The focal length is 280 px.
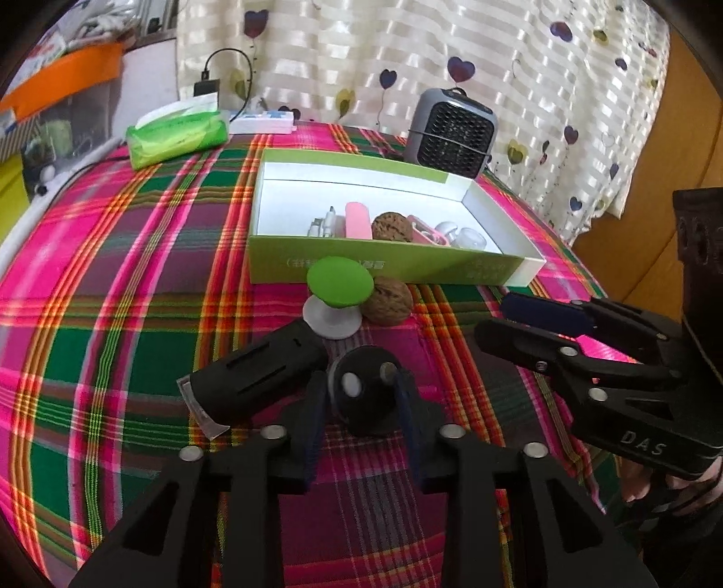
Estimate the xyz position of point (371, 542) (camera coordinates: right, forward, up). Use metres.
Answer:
(0.004, 0.085, -0.097)

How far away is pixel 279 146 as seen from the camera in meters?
0.317

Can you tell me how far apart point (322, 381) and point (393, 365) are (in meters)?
0.035

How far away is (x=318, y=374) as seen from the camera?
112 mm

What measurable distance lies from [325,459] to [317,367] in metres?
0.041

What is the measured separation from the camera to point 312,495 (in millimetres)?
94

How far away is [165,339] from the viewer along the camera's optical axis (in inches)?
4.74

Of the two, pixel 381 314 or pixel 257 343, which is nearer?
pixel 257 343

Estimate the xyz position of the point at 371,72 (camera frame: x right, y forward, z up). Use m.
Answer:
(0.019, 0.387, 0.442)

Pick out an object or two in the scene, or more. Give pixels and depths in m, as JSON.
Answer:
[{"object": "black cylindrical trimmer", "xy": [258, 376], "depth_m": 0.103}, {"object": "black round plug", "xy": [364, 405], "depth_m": 0.108}, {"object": "green-topped white stand", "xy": [339, 281], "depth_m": 0.135}, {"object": "walnut", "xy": [387, 301], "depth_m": 0.147}]

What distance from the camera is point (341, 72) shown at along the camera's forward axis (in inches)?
15.39

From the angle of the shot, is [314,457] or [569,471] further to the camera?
[569,471]

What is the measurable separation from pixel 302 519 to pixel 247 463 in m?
0.050

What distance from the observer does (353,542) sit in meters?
0.083

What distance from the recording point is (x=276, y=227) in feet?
0.641

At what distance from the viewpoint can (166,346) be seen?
0.118 metres
